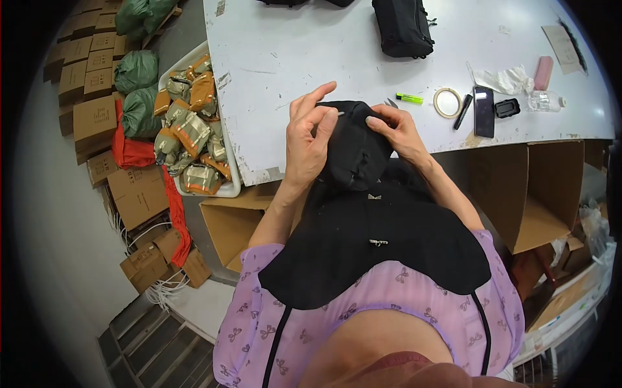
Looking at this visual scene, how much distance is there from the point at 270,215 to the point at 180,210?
9.550ft

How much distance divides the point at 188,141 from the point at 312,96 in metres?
0.794

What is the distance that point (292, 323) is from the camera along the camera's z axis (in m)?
0.163

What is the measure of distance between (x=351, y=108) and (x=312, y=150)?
0.094m

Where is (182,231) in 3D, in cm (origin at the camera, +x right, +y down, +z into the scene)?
(-220.3, 62.8, 261.0)

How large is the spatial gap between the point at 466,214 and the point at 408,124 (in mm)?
196

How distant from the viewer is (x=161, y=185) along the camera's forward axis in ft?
7.788

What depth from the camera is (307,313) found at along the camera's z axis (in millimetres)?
167

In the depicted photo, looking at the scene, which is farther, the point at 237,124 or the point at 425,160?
the point at 237,124

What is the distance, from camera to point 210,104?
76.4cm

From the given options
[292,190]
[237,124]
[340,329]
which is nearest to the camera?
[340,329]

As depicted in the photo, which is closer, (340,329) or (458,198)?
(340,329)

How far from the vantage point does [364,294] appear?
0.167m

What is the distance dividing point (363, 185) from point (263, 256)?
0.682ft

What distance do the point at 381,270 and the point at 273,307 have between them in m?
0.117

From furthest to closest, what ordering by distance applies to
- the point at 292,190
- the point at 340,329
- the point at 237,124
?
the point at 237,124 > the point at 292,190 > the point at 340,329

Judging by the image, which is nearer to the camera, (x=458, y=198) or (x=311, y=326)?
(x=311, y=326)

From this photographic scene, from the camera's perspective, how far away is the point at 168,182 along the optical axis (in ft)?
7.784

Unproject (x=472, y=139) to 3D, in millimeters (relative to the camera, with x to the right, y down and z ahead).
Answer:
(479, -165, 468)

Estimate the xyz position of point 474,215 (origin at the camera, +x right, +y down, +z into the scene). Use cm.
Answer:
(30.0, 4.4, 29.6)

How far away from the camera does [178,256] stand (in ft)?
8.223

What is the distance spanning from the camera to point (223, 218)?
47.83 inches

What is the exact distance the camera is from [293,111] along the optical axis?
26.9 cm
